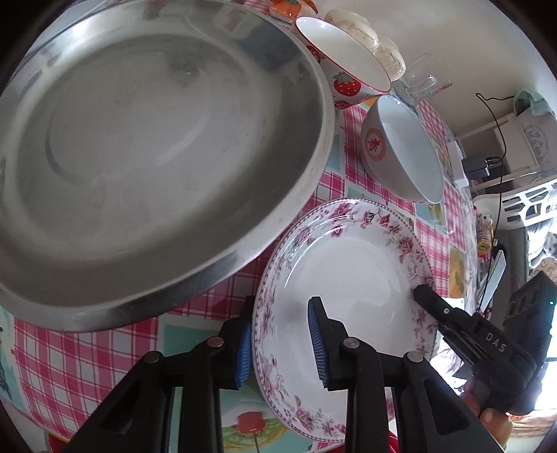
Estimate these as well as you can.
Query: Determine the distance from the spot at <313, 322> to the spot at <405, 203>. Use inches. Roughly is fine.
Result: roughly 8 in
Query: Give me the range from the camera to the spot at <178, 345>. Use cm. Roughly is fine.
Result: roughly 10 cm
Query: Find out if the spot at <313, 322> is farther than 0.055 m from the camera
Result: yes
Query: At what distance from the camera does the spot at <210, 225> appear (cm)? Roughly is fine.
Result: roughly 9 cm
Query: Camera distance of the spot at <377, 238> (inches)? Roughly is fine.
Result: roughly 6 in
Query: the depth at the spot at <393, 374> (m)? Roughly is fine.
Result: roughly 0.06 m
